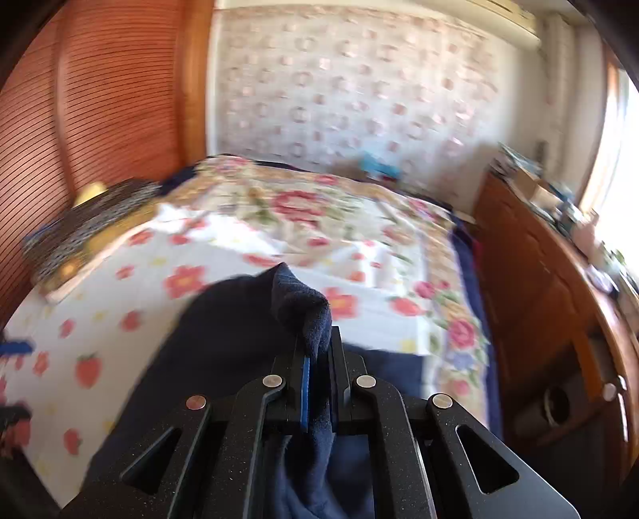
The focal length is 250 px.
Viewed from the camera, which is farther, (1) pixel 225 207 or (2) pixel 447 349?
(1) pixel 225 207

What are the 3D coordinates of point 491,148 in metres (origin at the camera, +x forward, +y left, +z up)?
(1.388, -1.346, 0.958)

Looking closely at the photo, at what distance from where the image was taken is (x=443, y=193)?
1737 mm

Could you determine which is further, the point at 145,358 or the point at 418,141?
the point at 418,141

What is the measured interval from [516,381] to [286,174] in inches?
62.75

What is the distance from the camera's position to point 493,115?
4.000 feet

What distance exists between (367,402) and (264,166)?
1.426 meters

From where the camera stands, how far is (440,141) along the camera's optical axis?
4.909 feet

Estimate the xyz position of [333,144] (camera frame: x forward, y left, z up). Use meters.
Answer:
(1.771, -0.126, 1.007)

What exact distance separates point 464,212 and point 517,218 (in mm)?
728

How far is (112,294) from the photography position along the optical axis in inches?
10.43

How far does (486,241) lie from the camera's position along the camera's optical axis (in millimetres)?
1449

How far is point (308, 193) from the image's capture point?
1122 mm

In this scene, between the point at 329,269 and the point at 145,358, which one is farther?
the point at 329,269

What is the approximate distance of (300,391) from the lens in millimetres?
74

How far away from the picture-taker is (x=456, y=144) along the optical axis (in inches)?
57.60

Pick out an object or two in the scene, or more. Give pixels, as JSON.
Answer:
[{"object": "wooden wall panel", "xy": [100, 100]}, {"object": "navy garment", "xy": [304, 311]}]

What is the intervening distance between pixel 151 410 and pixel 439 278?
0.847 metres
